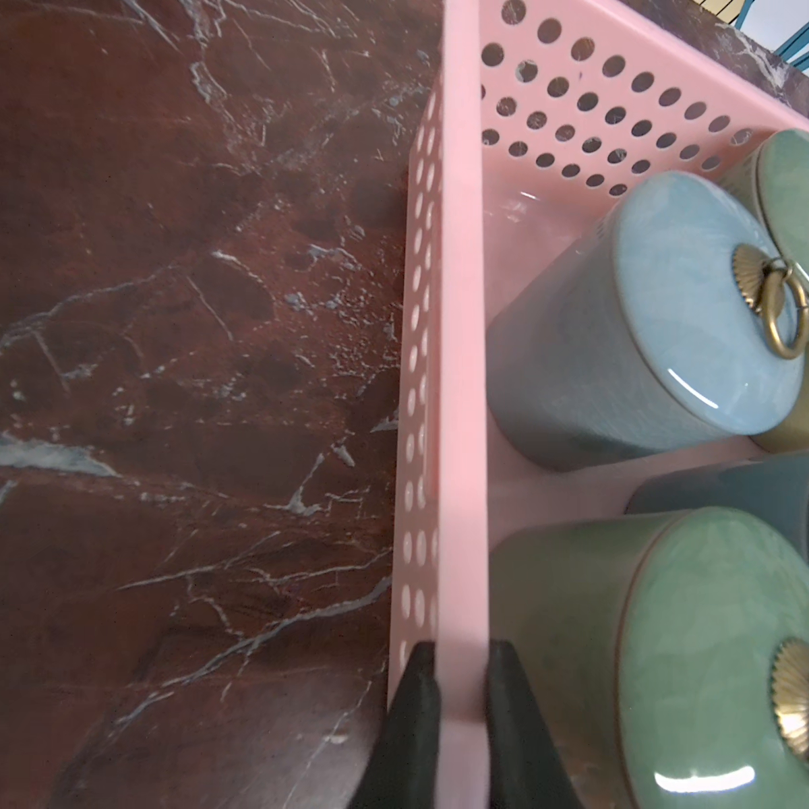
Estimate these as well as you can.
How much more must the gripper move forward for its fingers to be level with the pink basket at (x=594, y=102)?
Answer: That'd be 15.7 cm.
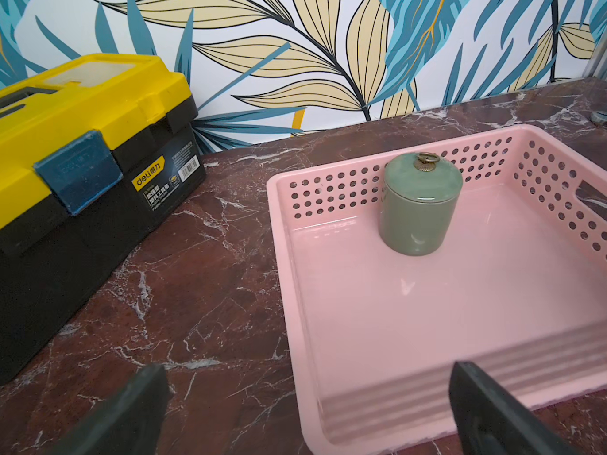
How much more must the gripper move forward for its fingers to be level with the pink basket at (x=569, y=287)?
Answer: That'd be 17.4 cm.
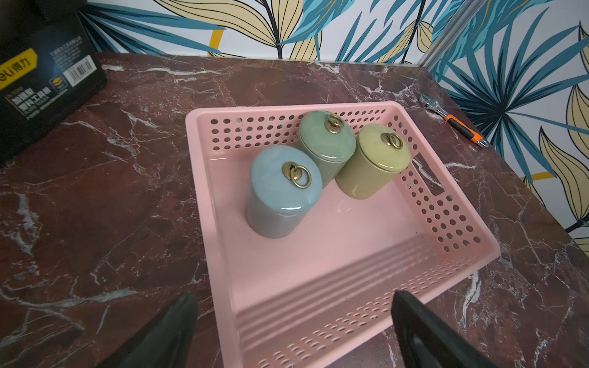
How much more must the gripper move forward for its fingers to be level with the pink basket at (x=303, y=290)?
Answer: That'd be 10.8 cm.
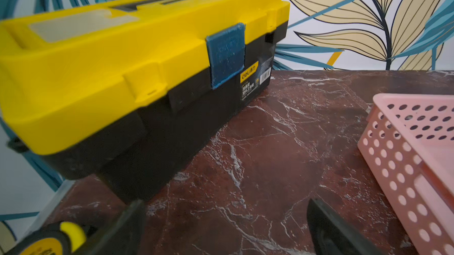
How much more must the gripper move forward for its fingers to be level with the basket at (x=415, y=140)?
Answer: That'd be 6.9 cm.
